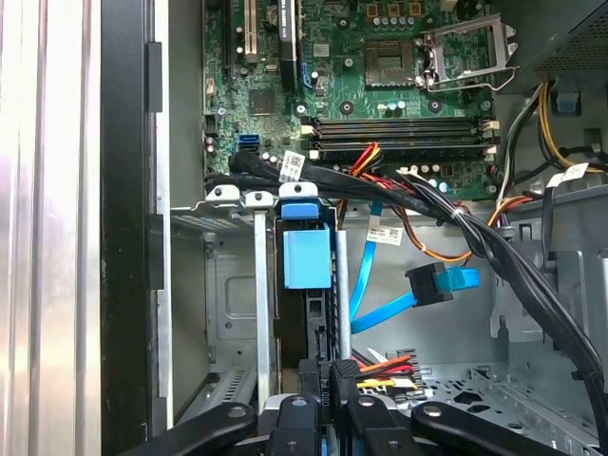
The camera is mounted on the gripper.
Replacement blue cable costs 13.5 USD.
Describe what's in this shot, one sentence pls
It's a look inside an open computer case, with a green motherboard at the top, bundles of black and coloured cables, some bright blue parts, and a black gripper at the bottom edge.
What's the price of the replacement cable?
The replacement blue cable costs 13.5 USD.
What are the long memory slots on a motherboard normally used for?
They hold the RAM modules and connect them to the rest of the computer.
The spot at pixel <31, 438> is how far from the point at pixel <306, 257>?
32.4 cm
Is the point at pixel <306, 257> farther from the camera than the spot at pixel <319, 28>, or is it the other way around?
the spot at pixel <319, 28>
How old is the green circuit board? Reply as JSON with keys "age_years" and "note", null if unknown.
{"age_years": null, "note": "can't tell the board's age from the photo"}
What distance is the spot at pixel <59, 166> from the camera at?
33.5 cm
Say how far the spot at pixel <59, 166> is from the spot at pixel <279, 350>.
28.6 cm
